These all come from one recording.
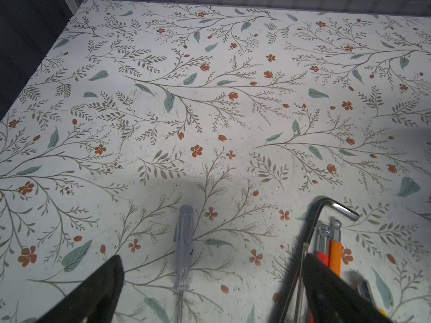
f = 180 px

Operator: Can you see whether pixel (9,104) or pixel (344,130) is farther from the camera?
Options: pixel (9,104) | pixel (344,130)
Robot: pixel (9,104)
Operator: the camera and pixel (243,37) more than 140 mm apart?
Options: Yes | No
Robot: Yes
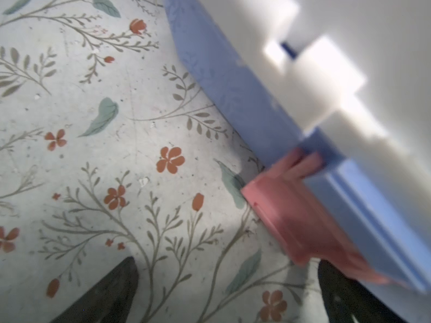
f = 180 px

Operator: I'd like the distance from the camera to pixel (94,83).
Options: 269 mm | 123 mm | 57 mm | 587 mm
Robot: 123 mm
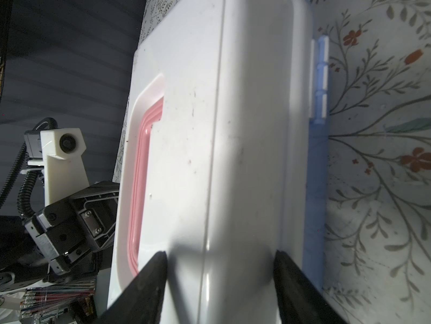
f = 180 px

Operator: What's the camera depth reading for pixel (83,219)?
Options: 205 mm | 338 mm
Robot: 205 mm
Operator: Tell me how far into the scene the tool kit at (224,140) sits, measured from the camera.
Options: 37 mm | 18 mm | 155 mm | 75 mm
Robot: 75 mm
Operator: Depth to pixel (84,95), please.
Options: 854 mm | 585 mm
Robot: 585 mm
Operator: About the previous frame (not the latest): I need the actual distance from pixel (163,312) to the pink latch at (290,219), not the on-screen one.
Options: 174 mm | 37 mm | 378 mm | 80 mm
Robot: 80 mm
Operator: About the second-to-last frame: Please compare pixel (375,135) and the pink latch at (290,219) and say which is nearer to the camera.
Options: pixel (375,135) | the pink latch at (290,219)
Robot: pixel (375,135)
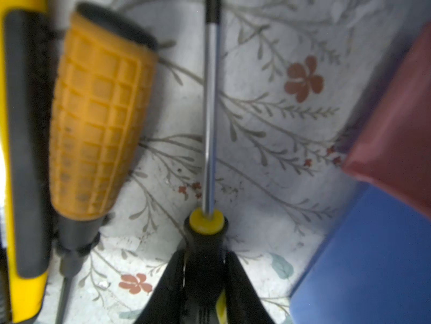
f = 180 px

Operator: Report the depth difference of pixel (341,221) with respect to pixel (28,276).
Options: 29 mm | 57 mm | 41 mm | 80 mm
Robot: 29 mm
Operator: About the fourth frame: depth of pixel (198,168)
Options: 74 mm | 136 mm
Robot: 74 mm
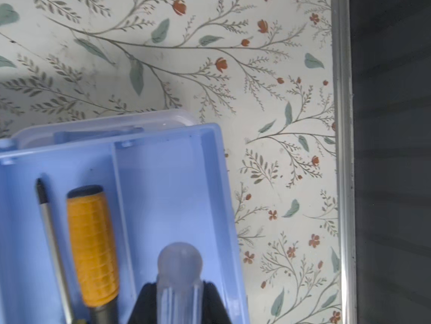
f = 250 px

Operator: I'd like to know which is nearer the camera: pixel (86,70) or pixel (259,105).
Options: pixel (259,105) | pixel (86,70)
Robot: pixel (86,70)
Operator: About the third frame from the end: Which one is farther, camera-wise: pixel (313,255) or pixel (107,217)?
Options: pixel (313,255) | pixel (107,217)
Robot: pixel (107,217)
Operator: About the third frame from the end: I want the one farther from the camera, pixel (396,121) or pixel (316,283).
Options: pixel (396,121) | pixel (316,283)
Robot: pixel (316,283)
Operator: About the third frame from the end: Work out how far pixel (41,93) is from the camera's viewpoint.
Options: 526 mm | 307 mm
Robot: 526 mm
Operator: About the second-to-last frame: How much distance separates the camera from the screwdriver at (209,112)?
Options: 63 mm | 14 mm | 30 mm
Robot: 63 mm
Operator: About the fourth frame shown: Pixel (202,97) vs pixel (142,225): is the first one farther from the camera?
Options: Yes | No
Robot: No
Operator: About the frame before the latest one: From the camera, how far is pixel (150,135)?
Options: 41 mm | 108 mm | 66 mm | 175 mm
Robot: 66 mm
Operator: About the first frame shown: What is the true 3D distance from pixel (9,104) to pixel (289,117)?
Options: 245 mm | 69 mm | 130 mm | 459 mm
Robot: 459 mm
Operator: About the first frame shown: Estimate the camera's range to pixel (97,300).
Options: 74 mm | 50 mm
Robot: 74 mm
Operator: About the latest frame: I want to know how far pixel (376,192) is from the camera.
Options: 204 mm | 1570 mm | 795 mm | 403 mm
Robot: 403 mm
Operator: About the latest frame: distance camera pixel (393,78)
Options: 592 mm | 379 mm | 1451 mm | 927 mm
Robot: 379 mm
